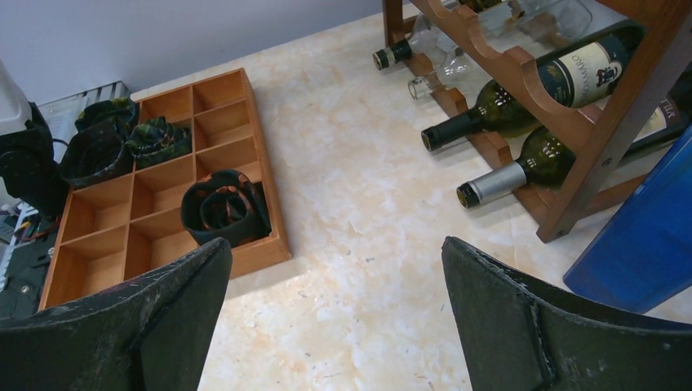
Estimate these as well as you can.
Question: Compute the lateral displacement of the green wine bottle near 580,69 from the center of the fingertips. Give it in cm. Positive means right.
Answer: 27.6

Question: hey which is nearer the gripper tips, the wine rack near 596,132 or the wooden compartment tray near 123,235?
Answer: wine rack

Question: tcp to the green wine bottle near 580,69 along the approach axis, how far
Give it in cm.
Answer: 29.3

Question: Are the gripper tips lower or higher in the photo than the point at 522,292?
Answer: higher

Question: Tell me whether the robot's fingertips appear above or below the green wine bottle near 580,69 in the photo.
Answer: below

